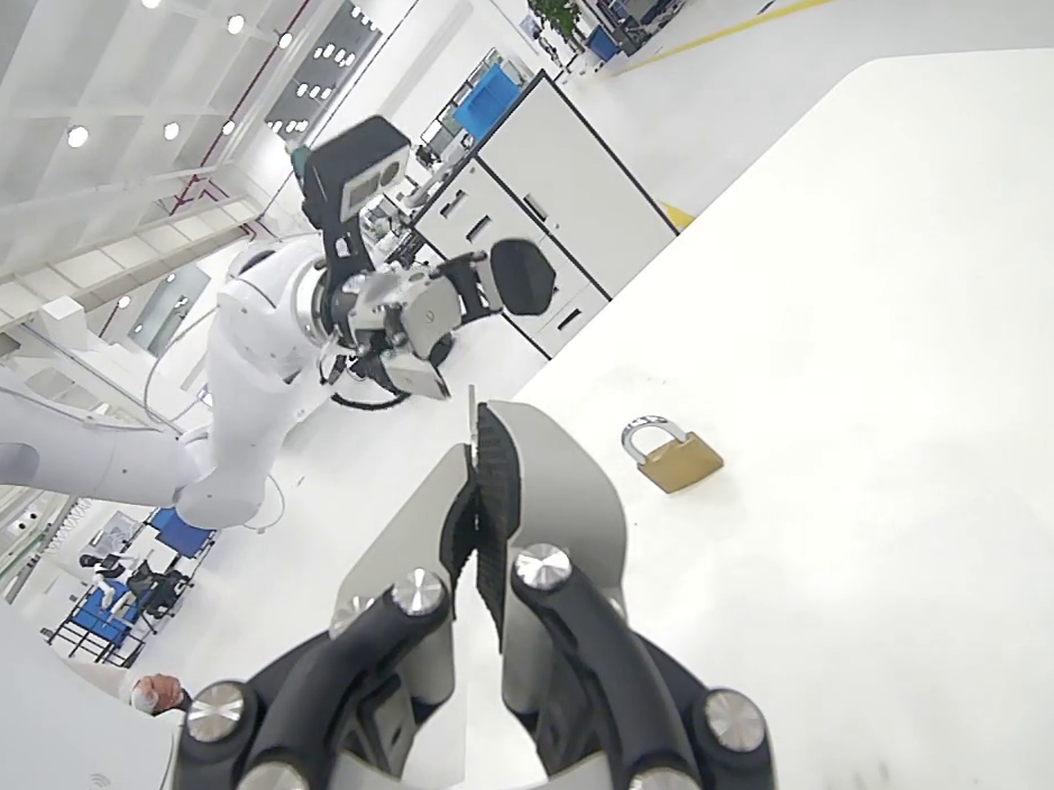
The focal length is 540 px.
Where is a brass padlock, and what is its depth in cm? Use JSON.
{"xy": [677, 465], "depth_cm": 35.1}
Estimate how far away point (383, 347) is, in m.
0.376
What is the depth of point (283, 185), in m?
5.912
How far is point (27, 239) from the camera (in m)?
4.419
